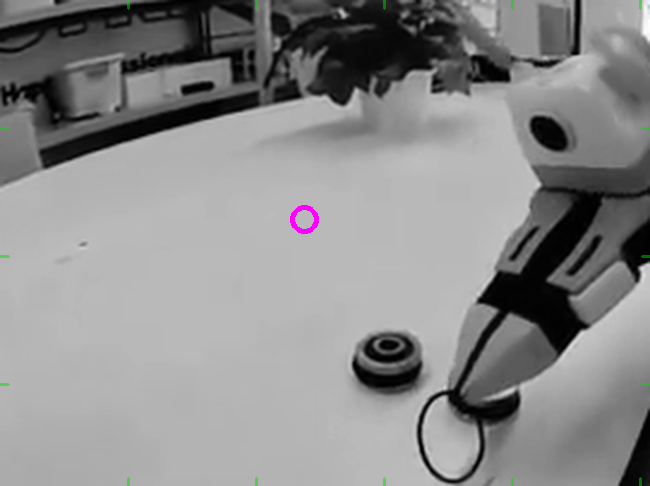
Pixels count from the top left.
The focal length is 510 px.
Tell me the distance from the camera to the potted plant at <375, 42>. 888 mm.
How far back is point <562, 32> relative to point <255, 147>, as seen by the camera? It's 960 mm farther away.
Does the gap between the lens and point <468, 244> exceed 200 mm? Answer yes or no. yes
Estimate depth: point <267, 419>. The camera is 287 mm from point <267, 419>.
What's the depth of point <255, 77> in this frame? 2899 mm, roughly.
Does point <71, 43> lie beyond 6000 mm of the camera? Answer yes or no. no
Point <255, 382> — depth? It's 322 mm away.
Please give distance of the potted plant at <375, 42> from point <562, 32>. About 1500 mm.
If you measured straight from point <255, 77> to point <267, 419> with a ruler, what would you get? Close to 2855 mm.
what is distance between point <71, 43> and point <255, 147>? roughly 2100 mm
